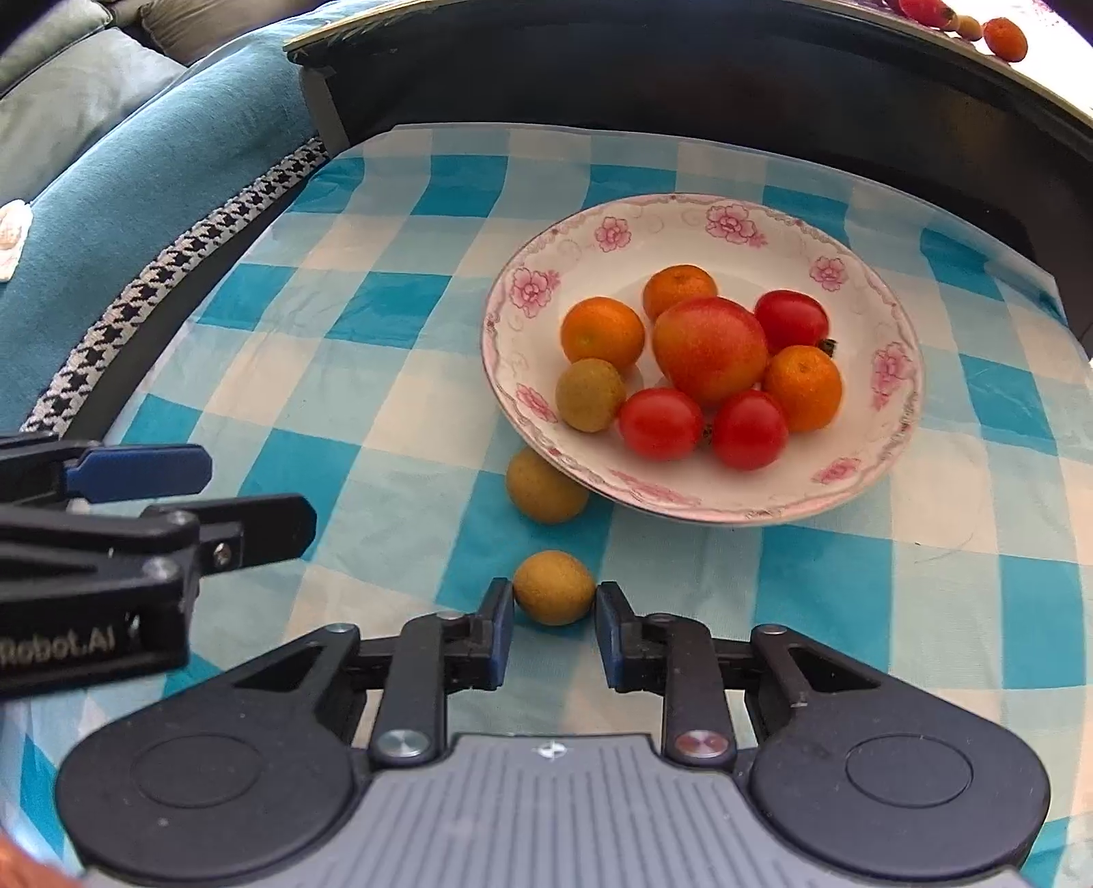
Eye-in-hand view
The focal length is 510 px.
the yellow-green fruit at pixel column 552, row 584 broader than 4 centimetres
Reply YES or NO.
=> NO
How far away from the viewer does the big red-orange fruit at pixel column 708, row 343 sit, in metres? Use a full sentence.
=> Relative to the camera, the big red-orange fruit at pixel column 708, row 343 sits at a depth of 0.169 metres.
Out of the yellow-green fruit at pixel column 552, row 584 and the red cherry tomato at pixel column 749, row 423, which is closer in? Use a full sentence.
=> In the comparison between the yellow-green fruit at pixel column 552, row 584 and the red cherry tomato at pixel column 749, row 423, the closer to the camera is the yellow-green fruit.
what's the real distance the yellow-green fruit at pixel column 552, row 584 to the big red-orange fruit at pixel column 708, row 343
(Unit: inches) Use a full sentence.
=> The real-world distance between the yellow-green fruit at pixel column 552, row 584 and the big red-orange fruit at pixel column 708, row 343 is approximately 3.9 inches.
